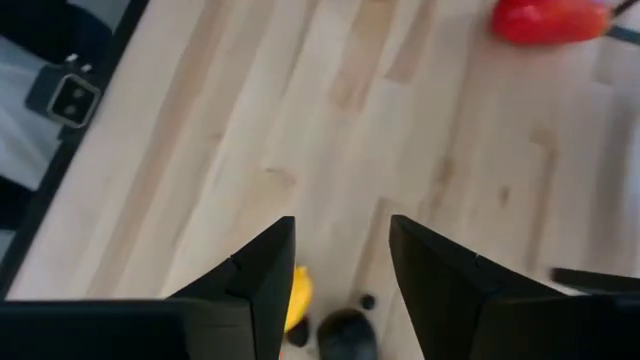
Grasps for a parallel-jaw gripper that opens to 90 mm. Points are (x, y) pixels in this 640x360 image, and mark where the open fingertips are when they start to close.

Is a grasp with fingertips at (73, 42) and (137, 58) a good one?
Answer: No

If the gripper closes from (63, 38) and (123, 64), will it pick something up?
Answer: No

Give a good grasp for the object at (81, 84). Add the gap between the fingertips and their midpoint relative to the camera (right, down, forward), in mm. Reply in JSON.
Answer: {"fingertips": [[59, 132], [85, 53]], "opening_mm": 87, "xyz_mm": [-249, -88, 327]}

